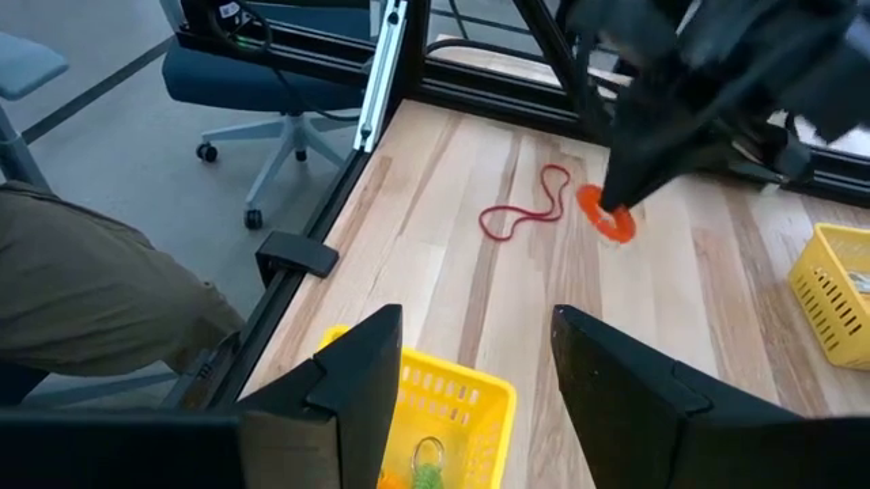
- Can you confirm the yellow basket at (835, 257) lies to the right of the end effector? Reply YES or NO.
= YES
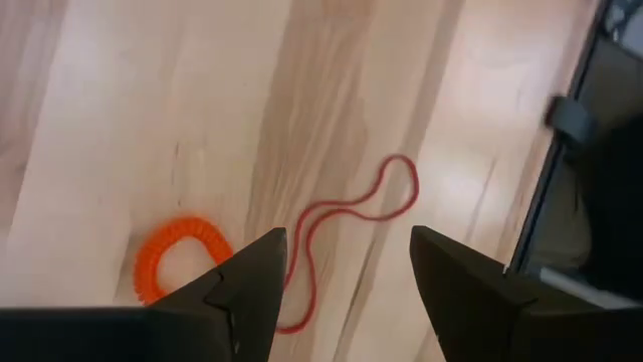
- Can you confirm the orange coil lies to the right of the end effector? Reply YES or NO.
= NO
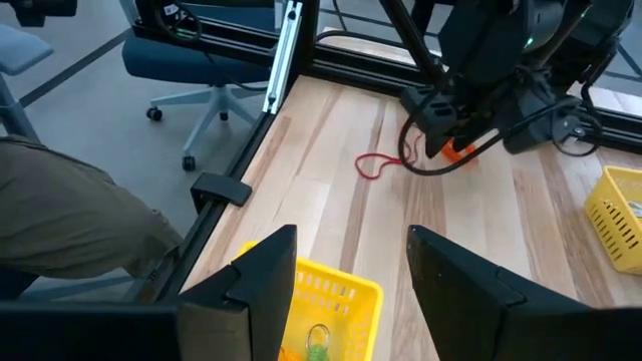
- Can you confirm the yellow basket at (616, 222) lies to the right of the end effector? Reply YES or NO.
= YES
